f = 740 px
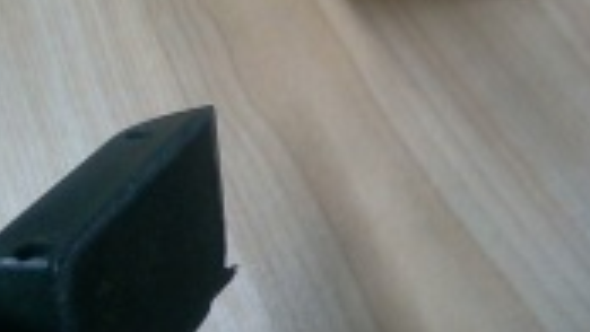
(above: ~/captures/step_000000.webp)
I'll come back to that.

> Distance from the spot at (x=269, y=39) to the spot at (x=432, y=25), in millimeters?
35 mm
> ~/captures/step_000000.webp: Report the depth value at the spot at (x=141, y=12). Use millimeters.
171 mm
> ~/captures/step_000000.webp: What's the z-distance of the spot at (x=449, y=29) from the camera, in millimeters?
151 mm
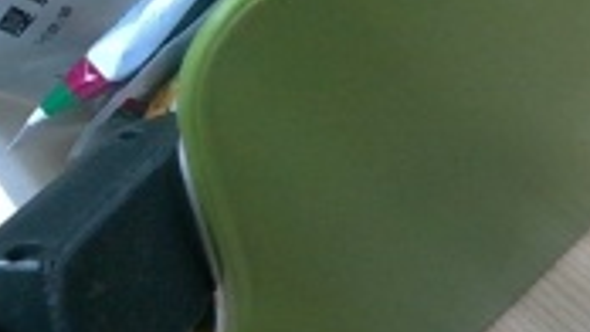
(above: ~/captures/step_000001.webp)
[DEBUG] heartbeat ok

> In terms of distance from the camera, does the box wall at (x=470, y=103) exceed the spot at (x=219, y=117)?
Yep
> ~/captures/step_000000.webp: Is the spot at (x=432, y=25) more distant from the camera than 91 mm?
Yep
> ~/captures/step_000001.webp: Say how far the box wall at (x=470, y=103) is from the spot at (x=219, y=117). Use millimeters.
46 mm
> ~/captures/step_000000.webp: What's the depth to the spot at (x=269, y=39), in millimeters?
159 mm
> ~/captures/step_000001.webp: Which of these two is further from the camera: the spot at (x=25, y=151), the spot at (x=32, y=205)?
The spot at (x=25, y=151)
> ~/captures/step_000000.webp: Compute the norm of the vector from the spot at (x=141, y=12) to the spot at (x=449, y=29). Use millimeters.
69 mm
